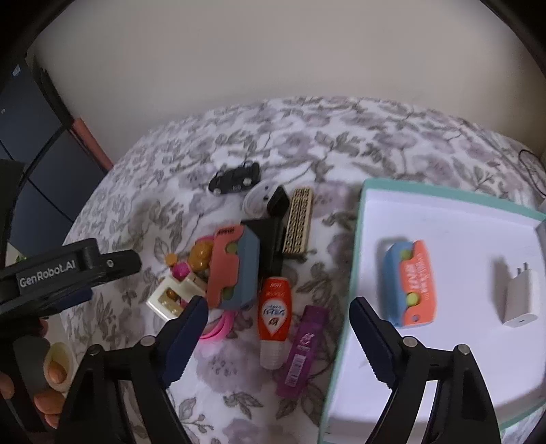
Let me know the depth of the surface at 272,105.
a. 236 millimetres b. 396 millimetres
b
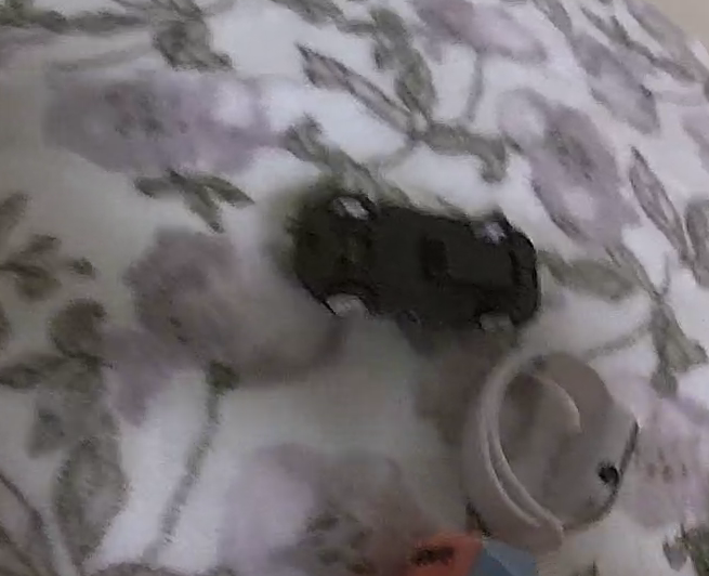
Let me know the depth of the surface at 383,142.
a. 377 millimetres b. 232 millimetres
b
